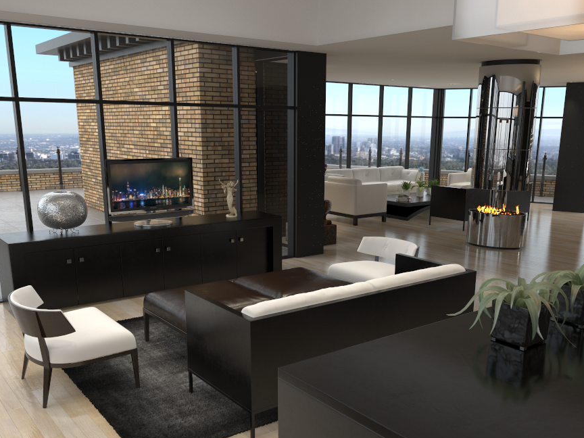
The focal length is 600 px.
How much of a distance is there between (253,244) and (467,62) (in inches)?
177

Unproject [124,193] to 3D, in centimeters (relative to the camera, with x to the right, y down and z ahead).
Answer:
(-177, -26, 641)

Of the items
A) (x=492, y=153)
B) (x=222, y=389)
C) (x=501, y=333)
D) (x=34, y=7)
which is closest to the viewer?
(x=501, y=333)

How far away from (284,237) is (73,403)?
15.5 ft

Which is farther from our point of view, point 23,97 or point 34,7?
point 23,97

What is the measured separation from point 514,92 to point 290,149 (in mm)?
3327

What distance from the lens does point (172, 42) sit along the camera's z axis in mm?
7002

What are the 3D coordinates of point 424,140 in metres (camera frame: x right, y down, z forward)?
(3.41, -2.01, 15.55)

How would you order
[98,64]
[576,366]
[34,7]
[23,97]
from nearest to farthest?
[576,366], [34,7], [23,97], [98,64]

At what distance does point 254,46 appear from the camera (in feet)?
25.0

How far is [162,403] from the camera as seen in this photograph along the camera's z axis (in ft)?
12.8

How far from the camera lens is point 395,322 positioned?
4011 millimetres

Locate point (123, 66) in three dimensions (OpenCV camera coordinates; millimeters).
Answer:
(-1827, -1640, 6756)

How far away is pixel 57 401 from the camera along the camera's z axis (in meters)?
3.95

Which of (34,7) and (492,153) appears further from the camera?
(492,153)

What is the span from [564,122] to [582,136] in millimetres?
491

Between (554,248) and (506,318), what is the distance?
7794 millimetres

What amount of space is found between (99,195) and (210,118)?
164 centimetres

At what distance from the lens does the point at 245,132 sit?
25.4ft

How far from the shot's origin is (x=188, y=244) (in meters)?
6.68

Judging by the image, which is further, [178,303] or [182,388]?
[178,303]

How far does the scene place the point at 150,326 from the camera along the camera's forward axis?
5.41m

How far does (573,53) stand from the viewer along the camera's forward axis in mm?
1959
